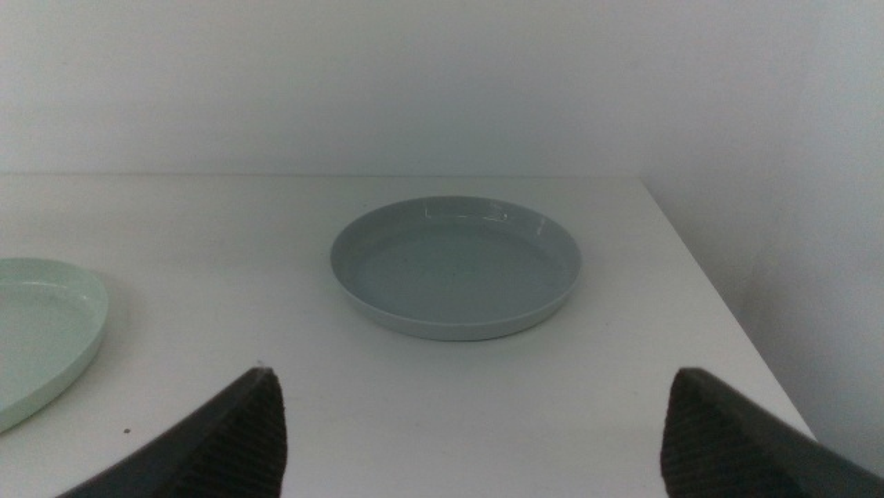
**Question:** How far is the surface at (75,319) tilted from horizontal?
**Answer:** 2°

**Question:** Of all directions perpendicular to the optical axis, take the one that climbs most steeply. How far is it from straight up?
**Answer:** 30°

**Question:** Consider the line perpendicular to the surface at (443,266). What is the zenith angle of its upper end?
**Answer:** 2°

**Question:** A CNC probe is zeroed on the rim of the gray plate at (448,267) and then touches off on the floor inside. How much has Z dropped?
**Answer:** 1.7 cm

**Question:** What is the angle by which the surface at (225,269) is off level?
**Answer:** 0°

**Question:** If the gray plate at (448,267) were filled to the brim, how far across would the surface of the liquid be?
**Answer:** 17.4 cm

